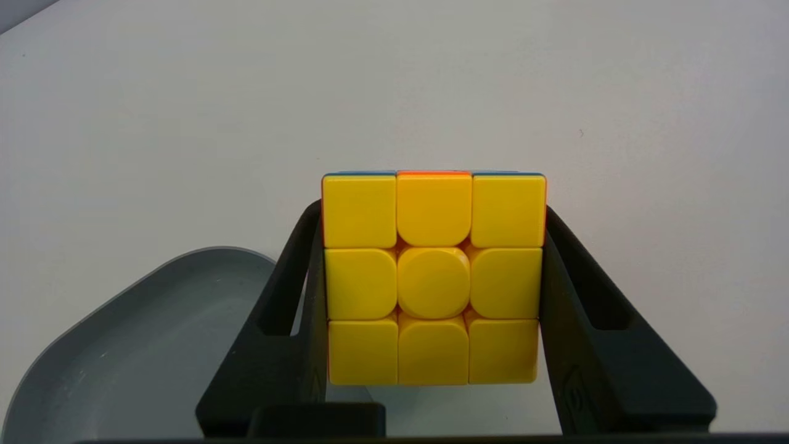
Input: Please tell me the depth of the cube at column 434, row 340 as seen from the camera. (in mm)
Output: The range from the camera to the cube at column 434, row 340 is 114 mm.
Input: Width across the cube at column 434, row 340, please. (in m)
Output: The cube at column 434, row 340 has a width of 0.020 m.
